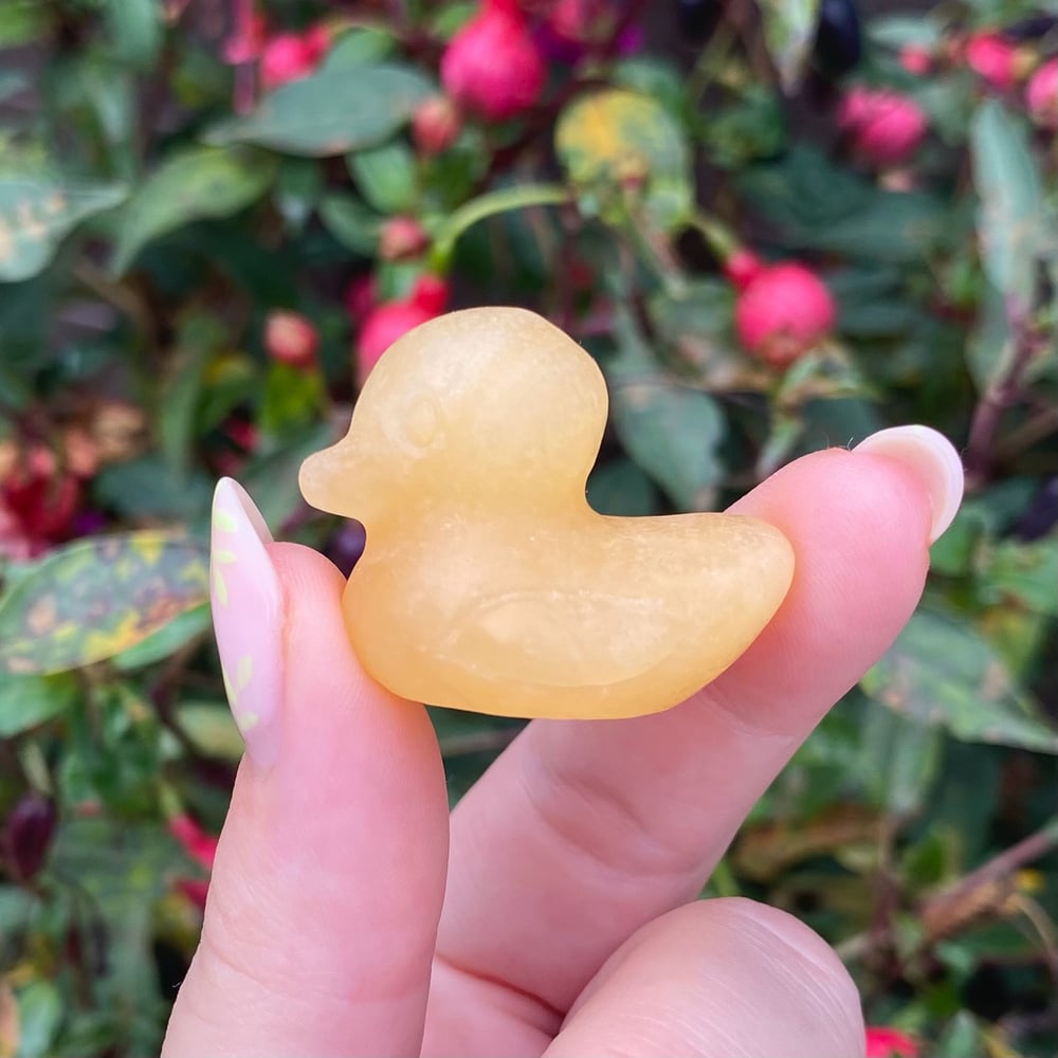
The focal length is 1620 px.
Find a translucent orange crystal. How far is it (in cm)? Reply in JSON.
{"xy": [525, 536], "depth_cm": 12.6}
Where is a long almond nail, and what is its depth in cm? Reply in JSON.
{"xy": [248, 619], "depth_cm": 12.2}
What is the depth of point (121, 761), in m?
0.178
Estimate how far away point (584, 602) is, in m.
0.124
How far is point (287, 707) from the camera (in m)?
0.121
